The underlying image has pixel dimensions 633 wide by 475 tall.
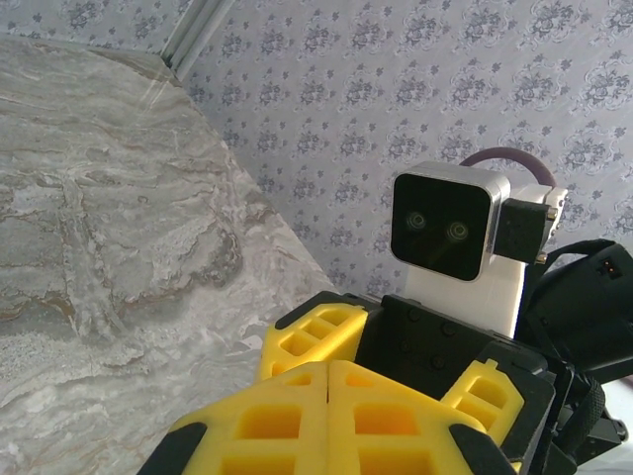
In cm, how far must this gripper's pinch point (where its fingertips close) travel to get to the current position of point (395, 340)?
9.0

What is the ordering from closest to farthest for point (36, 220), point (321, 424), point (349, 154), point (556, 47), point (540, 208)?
point (321, 424), point (540, 208), point (36, 220), point (556, 47), point (349, 154)

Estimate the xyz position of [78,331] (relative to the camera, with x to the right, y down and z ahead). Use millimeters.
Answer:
(-230, 88, 364)

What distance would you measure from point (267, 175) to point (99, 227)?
0.381 m

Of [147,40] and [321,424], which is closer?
[321,424]

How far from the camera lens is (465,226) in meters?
0.153

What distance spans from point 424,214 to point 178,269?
0.392 m

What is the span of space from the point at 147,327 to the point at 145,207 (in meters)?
0.165

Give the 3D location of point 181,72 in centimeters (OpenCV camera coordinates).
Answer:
(-28.2, -33.3, 77.7)

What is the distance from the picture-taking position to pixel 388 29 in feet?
1.969

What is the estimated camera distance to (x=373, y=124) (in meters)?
0.655

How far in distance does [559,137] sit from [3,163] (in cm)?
69.2

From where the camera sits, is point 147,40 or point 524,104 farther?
point 147,40

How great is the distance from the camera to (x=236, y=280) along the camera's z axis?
21.28 inches

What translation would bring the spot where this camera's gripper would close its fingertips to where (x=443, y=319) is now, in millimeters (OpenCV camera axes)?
(50, -1, 70)

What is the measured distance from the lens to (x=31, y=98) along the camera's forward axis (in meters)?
0.467

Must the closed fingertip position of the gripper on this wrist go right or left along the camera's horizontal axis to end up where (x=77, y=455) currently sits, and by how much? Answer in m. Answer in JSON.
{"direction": "left", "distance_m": 0.200}

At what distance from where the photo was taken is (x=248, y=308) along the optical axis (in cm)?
52.7

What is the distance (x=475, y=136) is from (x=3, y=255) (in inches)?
23.91

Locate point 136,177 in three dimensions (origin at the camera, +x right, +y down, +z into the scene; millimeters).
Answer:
(-247, -81, 516)

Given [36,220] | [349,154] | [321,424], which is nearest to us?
[321,424]

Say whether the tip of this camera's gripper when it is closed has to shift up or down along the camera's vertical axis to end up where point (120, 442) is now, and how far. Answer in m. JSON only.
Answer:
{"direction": "down", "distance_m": 0.145}

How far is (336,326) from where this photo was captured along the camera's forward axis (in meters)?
0.160

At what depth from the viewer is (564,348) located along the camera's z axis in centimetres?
20.0

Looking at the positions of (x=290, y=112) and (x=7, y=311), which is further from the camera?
(x=290, y=112)

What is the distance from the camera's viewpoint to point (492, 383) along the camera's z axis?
5.00 inches

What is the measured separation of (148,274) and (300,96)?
418 millimetres
